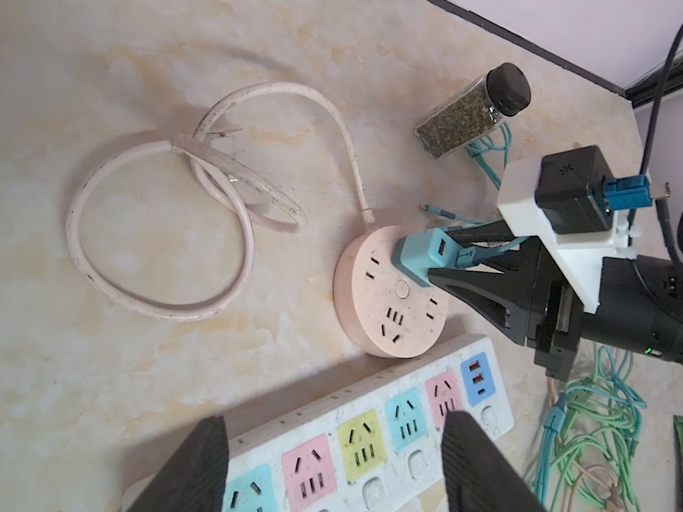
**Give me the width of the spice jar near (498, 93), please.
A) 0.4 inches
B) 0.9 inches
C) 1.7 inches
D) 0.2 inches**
C

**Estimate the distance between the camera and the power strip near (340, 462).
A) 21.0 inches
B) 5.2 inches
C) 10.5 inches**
C

